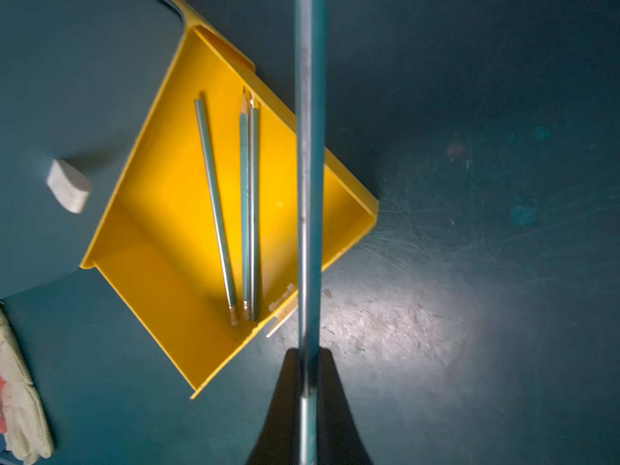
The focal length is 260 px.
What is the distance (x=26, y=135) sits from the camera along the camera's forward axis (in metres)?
0.104

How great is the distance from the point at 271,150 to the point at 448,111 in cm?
12.5

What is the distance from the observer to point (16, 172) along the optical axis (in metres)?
0.110

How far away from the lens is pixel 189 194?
0.233 meters

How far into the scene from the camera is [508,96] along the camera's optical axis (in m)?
0.159

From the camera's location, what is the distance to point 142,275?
0.223 meters

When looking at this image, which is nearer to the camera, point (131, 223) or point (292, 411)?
point (292, 411)

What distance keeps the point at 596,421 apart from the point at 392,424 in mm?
127

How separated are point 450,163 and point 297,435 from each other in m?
0.167

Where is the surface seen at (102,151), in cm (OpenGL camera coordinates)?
(-11.4, 4.1, -13.6)

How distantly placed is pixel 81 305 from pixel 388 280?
1.206ft

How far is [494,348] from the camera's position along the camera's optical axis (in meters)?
0.187

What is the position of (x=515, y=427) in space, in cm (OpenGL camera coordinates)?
(14.2, -12.7, -19.2)

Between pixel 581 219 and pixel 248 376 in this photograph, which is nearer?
pixel 581 219

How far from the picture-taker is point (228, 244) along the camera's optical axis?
23.3cm

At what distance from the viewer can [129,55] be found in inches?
4.54

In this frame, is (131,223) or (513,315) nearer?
(513,315)

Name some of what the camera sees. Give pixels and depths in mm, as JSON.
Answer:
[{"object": "teal cabinet", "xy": [28, 120], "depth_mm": 101}, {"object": "yellow drawer", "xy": [168, 249], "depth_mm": 251}, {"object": "grey-green pencil", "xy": [307, 161], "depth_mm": 66}]
